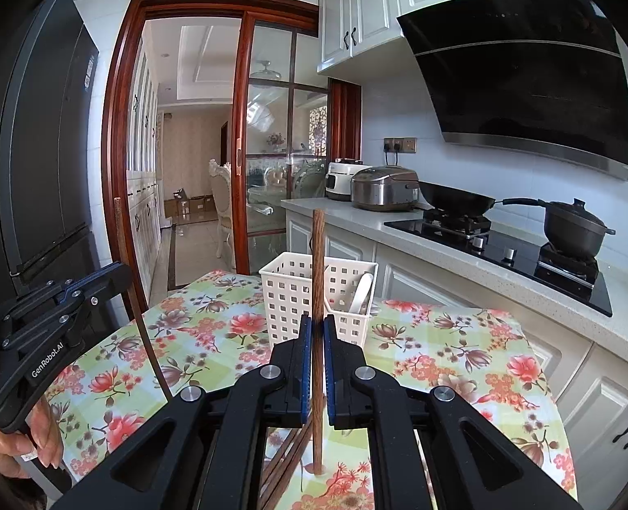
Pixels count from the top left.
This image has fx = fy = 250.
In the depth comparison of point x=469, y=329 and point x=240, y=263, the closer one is point x=469, y=329.
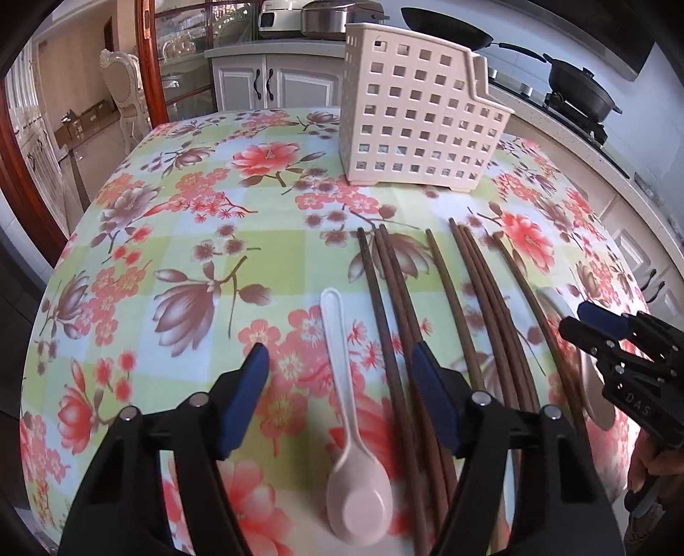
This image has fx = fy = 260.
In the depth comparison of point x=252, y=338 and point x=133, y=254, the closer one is point x=252, y=338.
